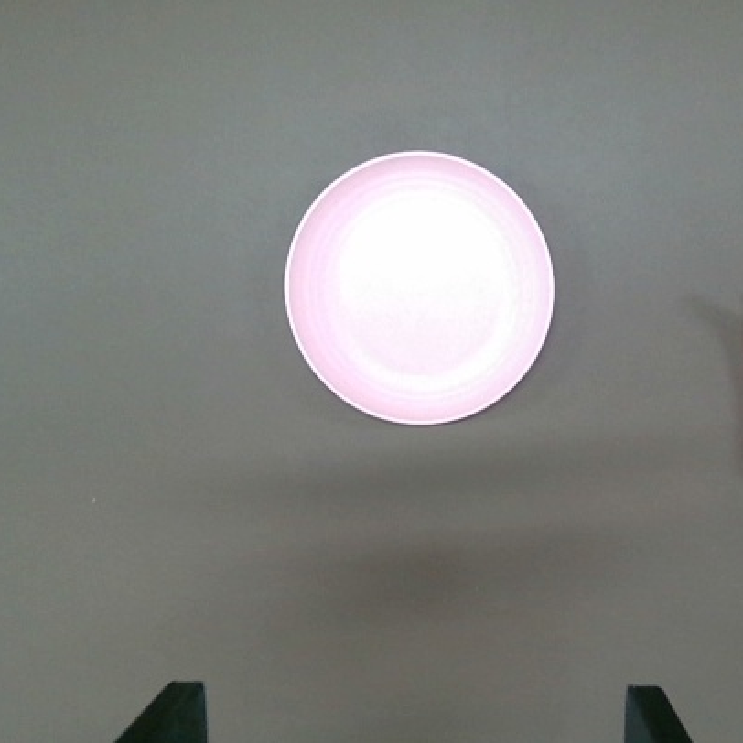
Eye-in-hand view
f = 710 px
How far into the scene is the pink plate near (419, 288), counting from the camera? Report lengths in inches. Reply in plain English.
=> The distance from the camera to the pink plate is 21.2 inches.
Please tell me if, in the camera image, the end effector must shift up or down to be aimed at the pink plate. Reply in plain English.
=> Pointing the TCP at the pink plate means moving it in the image up.
